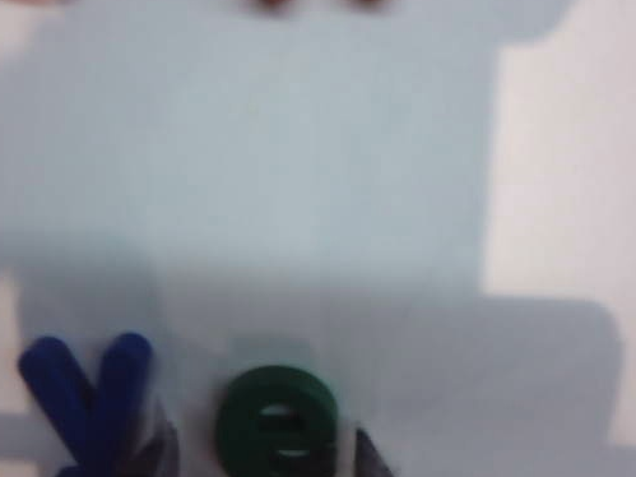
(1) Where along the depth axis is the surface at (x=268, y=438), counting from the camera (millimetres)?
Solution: It's about 101 mm away.
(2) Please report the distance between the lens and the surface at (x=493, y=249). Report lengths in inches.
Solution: Somewhere near 3.8 in.
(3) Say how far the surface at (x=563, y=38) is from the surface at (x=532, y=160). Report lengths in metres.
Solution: roughly 0.019 m
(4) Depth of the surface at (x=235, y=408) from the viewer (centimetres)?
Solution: 9.9 cm or so.
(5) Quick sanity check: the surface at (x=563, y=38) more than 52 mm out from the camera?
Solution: yes
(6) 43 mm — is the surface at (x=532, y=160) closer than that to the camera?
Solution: no
